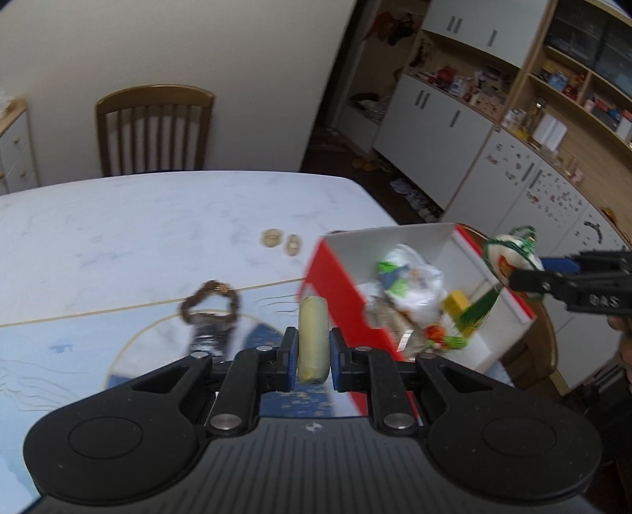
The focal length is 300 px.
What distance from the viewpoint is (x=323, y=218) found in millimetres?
531

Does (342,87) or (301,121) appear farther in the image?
(342,87)

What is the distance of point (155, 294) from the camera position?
32.5 centimetres

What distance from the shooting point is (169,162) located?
1034 mm

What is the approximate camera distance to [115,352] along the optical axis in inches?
10.15

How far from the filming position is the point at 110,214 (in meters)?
0.387

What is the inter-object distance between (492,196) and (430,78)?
1214 mm

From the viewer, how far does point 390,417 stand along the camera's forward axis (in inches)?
2.40

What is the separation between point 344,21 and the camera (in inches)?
36.77

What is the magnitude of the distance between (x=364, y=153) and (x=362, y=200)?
7.445 feet

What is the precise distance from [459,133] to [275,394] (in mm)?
2137

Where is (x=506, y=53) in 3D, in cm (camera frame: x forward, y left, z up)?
(126.4, -128.0, 138.6)

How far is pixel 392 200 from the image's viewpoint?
230.3 cm

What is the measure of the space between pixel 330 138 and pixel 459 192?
1417mm

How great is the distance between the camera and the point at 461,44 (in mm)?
1560

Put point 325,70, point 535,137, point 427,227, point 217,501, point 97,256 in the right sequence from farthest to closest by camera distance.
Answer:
point 535,137 > point 325,70 > point 427,227 > point 97,256 > point 217,501

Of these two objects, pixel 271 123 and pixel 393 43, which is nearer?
pixel 271 123

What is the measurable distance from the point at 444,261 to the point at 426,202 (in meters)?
1.948

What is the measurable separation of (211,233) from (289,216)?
0.143 meters

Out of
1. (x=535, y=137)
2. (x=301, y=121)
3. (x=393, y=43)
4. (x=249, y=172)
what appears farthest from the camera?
(x=393, y=43)

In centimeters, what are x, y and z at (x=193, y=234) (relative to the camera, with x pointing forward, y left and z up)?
(41.3, 17.7, 4.1)

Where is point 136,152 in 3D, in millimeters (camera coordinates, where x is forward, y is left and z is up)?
(937, 679, 426)

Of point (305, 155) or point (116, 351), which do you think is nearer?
point (116, 351)
